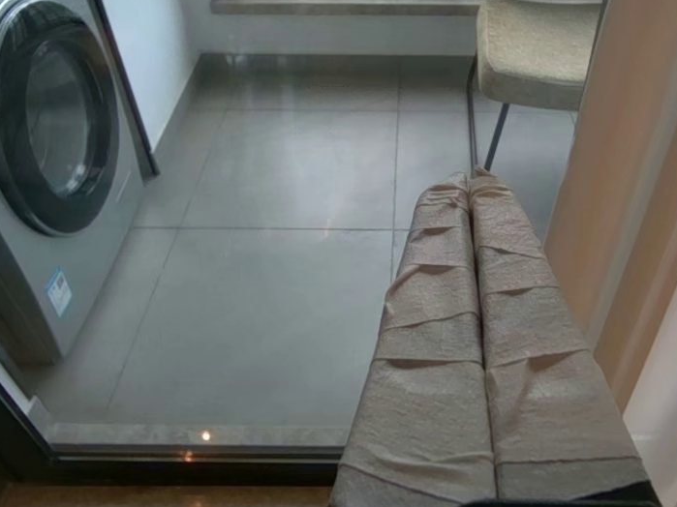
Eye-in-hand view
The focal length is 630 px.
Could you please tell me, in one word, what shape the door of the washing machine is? Round
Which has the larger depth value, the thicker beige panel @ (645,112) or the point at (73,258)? the point at (73,258)
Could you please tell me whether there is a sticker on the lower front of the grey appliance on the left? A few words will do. Yes, there is.
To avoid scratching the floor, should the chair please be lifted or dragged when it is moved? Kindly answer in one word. Lifted
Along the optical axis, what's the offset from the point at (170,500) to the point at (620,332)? about -0.63m
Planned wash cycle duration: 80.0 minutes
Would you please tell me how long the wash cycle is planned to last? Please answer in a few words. 80.0 minutes
